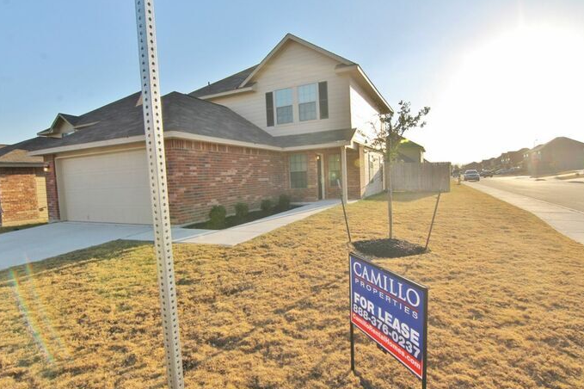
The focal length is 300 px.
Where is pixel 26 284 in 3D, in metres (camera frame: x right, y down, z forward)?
(-4.21, 1.42, 4.77)

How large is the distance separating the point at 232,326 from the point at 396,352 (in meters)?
1.83

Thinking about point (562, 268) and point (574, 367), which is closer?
point (574, 367)

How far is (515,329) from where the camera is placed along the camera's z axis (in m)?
3.07

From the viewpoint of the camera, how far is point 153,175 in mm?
1577

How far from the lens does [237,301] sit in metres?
3.89

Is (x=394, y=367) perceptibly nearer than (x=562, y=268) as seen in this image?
Yes

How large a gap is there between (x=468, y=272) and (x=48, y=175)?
14.0 metres

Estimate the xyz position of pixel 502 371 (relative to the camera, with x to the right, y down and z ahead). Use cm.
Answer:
(173, 145, 247)

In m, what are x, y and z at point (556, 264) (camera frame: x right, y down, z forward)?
(4.43, 1.18, 5.04)

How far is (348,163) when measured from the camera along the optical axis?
15.7m

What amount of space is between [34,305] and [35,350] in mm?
1348

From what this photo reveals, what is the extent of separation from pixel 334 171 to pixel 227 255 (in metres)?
10.9

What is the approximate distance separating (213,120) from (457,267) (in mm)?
10509

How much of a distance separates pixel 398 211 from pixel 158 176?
11.3m

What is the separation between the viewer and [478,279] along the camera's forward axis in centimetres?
442

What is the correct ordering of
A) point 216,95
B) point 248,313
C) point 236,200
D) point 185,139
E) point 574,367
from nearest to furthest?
point 574,367 < point 248,313 < point 185,139 < point 236,200 < point 216,95

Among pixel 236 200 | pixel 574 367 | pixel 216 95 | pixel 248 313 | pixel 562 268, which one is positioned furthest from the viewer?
pixel 216 95

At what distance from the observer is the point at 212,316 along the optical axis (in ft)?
11.5

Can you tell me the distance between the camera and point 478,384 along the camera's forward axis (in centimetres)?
233

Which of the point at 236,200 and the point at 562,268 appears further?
the point at 236,200

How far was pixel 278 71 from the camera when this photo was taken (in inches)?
623

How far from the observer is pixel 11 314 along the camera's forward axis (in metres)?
3.76
